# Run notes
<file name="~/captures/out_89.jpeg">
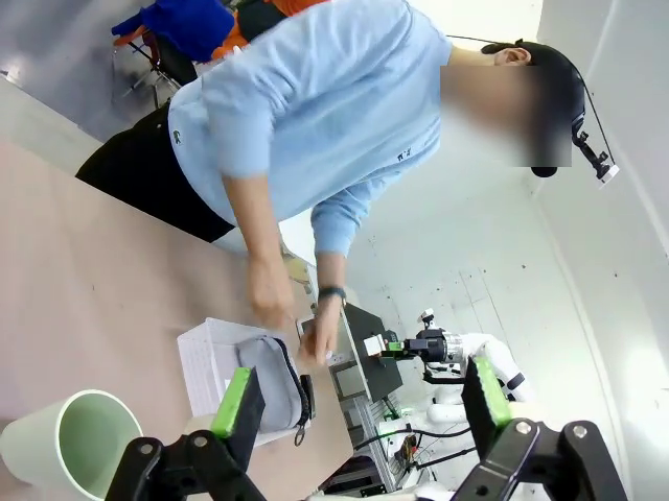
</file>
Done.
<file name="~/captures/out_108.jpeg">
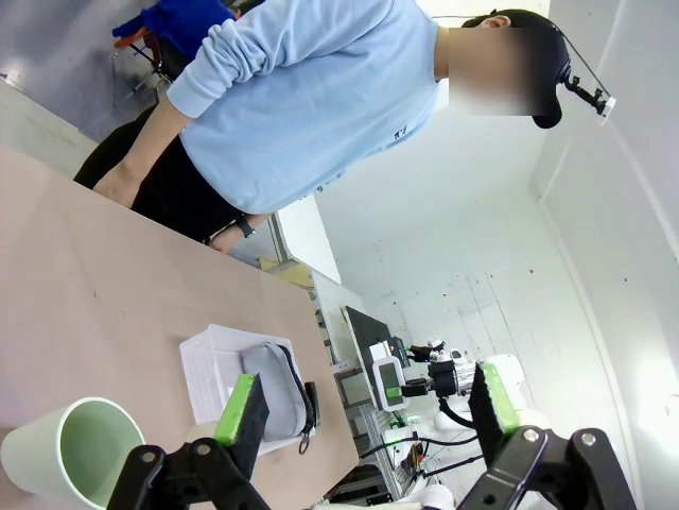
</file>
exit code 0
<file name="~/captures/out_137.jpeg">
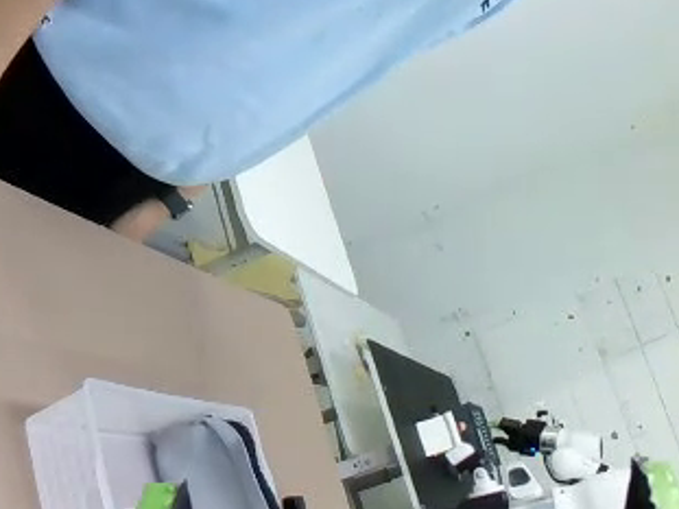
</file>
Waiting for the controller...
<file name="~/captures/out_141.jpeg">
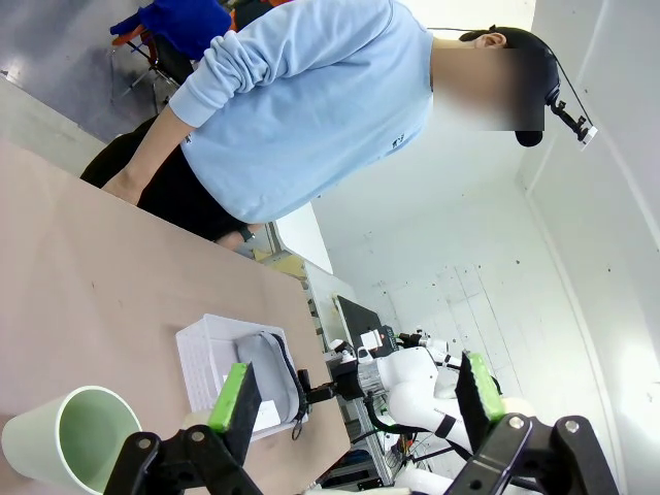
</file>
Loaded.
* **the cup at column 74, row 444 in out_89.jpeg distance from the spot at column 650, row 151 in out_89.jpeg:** 2.592 meters.
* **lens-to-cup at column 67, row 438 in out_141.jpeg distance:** 0.277 meters.
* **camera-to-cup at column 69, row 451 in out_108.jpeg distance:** 0.276 meters.
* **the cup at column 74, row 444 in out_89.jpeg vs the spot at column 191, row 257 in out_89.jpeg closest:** The cup at column 74, row 444 in out_89.jpeg.
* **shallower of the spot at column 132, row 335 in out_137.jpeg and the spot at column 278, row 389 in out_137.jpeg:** The spot at column 132, row 335 in out_137.jpeg.
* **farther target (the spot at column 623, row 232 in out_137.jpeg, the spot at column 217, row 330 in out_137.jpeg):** The spot at column 623, row 232 in out_137.jpeg.
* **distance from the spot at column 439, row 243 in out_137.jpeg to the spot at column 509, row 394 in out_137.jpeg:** 0.730 meters.
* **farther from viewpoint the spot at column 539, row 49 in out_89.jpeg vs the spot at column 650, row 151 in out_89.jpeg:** The spot at column 650, row 151 in out_89.jpeg.
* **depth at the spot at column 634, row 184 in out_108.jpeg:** 1.887 meters.
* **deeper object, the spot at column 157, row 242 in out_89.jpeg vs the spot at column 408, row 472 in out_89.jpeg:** The spot at column 408, row 472 in out_89.jpeg.
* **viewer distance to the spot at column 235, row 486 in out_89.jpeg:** 0.085 meters.
